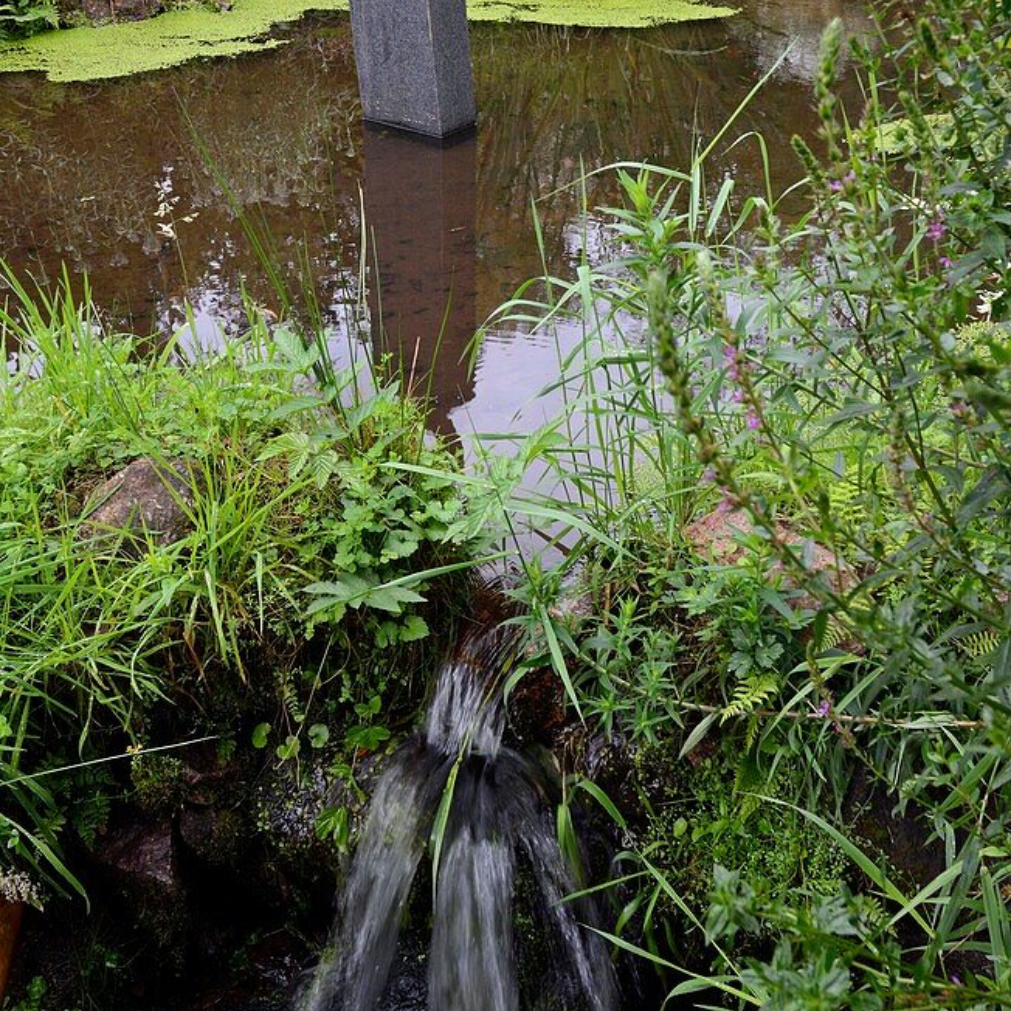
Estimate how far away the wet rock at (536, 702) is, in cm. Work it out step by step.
Opposite edges: (543, 666), (543, 746)
Physical span ≈ 12.7 cm
Apparent span = 746 − 666 = 80 px
Focal length ≈ 1320 px
Distance from the camera = focal length × physical span / apparent span = 1320 × 12.7 / 80 = 209.6 cm
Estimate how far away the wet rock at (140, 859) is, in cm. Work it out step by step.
Opposite edges: (100, 856), (174, 856)
Physical span ≈ 11.6 cm
Apparent span = 174 − 100 = 74 px
Distance from the camera = focal length × physical span / apparent span = 1320 × 11.6 / 74 = 206.9 cm
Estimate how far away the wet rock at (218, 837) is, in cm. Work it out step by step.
Opposite edges: (180, 836), (250, 836)
Physical span ≈ 11.1 cm
Apparent span = 250 − 180 = 70 px
Distance from the camera = focal length × physical span / apparent span = 1320 × 11.1 / 70 = 209.3 cm
